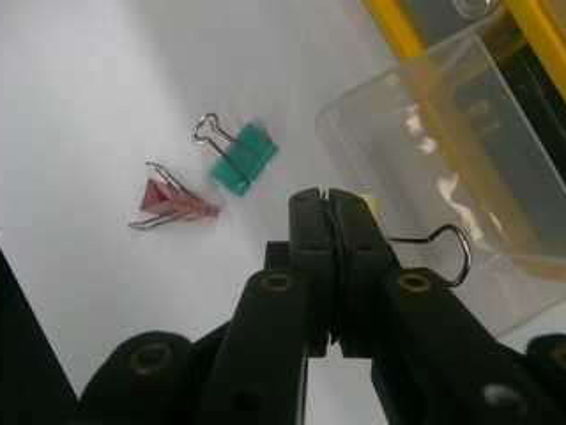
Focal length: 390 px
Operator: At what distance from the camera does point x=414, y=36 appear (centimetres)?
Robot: Approximately 23.8 cm.
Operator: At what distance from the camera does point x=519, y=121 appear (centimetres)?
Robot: Approximately 16.1 cm.
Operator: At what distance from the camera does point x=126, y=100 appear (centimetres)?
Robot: Approximately 26.8 cm.
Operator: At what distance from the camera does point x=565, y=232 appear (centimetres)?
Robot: Approximately 16.8 cm.
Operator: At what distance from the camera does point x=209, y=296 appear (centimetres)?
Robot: Approximately 26.0 cm.
